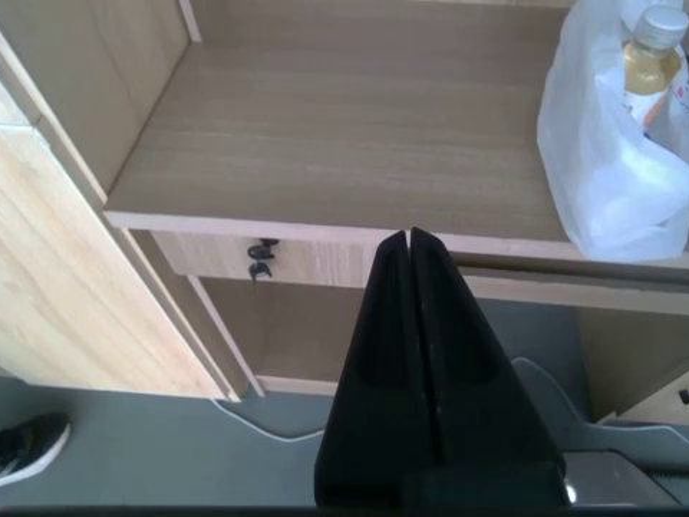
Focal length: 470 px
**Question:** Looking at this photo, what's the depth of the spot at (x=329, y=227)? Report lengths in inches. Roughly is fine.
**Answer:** 20 in

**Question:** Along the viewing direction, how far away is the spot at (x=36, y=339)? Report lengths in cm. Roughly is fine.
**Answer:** 86 cm

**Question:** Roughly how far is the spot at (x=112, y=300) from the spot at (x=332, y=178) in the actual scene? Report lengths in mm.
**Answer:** 405 mm

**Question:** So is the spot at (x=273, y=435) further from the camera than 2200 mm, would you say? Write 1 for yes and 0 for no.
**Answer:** 0

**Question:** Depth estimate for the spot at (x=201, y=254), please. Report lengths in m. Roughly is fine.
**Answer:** 0.61 m

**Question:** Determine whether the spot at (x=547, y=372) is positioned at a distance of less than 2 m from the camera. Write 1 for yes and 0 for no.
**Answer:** 1

